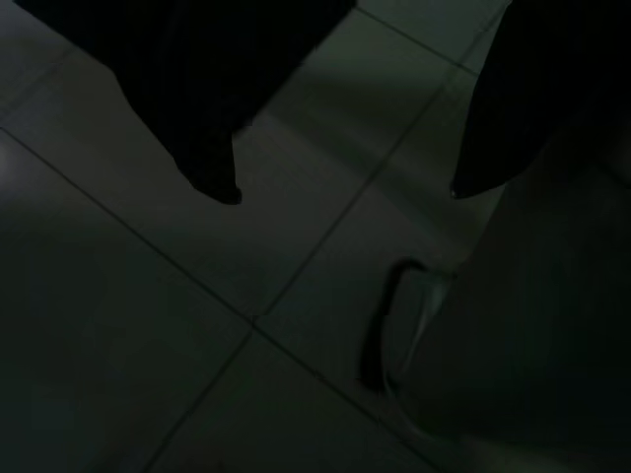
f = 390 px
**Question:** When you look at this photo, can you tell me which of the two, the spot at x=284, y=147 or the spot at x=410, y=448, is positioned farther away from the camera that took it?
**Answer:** spot at x=284, y=147

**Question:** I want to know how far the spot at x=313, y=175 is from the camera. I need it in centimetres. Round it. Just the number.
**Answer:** 57

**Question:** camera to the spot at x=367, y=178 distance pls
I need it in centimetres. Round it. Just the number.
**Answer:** 57

